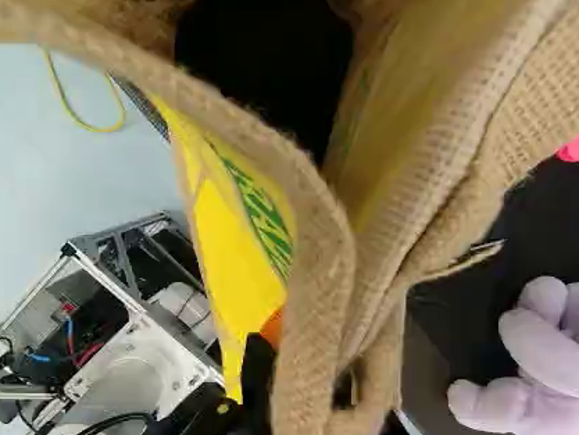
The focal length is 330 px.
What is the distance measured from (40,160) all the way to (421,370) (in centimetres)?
134.7

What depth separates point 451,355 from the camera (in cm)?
55.6

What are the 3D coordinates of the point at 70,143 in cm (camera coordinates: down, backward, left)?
(-24.3, -118.0, 74.5)

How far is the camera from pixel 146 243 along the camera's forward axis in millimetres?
839

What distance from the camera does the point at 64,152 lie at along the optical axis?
46.62 inches

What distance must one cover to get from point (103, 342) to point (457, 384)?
744 millimetres

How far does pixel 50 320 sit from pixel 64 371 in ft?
0.407

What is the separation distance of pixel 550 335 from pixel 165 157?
1139 mm

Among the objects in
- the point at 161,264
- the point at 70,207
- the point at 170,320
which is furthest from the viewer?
the point at 70,207

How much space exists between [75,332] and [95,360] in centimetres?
14.6

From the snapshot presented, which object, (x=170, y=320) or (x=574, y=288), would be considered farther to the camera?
(x=170, y=320)

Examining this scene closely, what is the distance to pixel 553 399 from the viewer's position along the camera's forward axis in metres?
0.425

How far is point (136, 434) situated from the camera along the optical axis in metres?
0.502

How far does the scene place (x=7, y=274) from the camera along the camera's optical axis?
1.226m

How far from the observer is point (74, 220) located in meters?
1.211

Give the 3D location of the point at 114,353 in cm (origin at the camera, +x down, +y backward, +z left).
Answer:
(26.6, -61.8, 34.2)

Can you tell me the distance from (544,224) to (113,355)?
0.801 meters

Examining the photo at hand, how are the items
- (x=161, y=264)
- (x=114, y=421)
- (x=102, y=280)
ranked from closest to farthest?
(x=114, y=421) < (x=102, y=280) < (x=161, y=264)

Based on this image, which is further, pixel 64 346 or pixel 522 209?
pixel 64 346

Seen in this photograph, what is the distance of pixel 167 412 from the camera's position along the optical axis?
0.633 meters

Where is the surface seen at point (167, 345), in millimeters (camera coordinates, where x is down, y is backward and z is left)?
(247, -613, 236)

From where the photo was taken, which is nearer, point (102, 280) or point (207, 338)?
point (102, 280)

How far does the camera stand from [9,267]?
1.224 m
